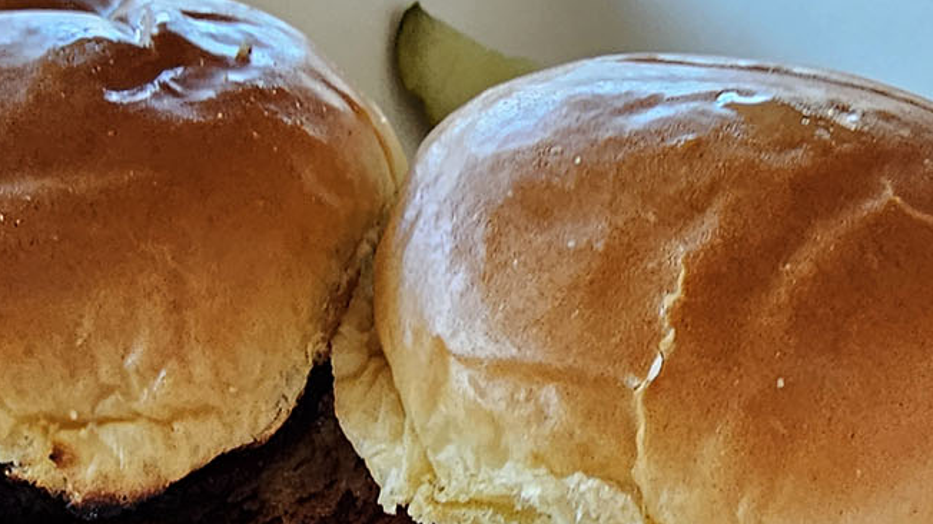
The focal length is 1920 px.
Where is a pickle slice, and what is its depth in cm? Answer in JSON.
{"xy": [447, 63], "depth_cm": 29.2}
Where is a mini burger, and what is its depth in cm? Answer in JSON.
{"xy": [714, 394], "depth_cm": 18.0}
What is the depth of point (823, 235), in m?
0.188
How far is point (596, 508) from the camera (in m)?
0.183
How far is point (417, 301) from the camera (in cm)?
19.2
